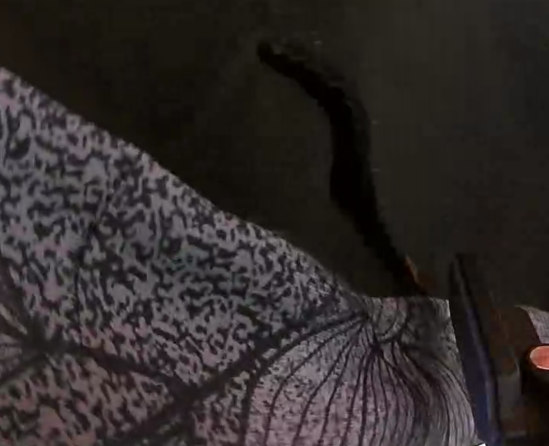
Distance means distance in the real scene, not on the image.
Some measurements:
What's the length of the vector from the spot at column 252, row 94 to the spot at column 436, row 211? Answer in a sentence.
From the spot at column 252, row 94 to the spot at column 436, row 211 it is 70 millimetres.

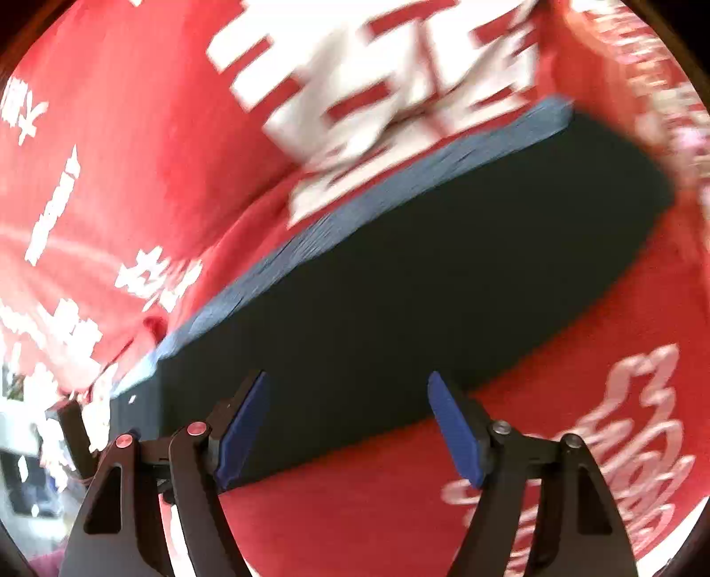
What's the length of the vector from the spot at column 393, row 369 to the spot at column 506, row 202? Answer in a sentence.
From the spot at column 393, row 369 to the spot at column 506, row 202 it is 133 millimetres.

